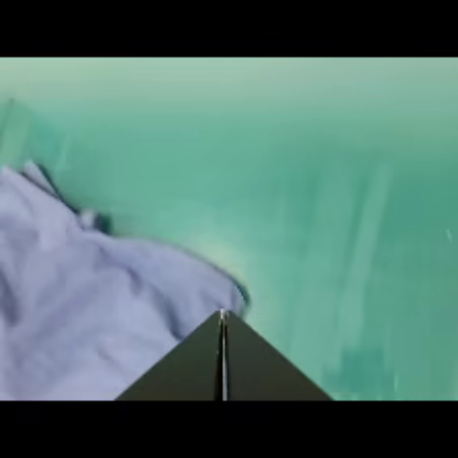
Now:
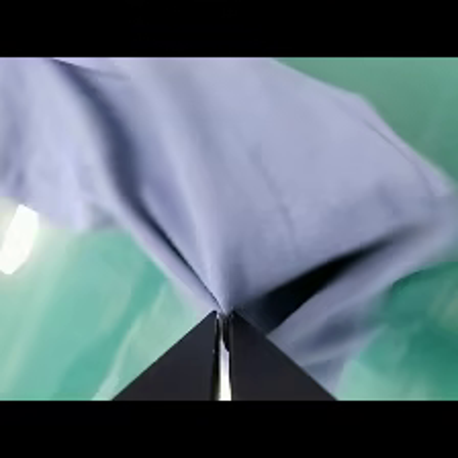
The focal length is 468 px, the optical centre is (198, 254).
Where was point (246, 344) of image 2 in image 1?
on the gripper
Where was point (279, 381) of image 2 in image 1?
on the gripper
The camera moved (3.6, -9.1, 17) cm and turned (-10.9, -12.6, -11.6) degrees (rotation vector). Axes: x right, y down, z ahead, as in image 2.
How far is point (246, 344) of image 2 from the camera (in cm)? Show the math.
Same point in image 1: it moves with the camera, so can't triangulate
Depth ~ 13.5 cm
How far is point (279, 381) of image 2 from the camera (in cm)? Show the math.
Same point in image 1: it moves with the camera, so can't triangulate
Depth ~ 11.1 cm
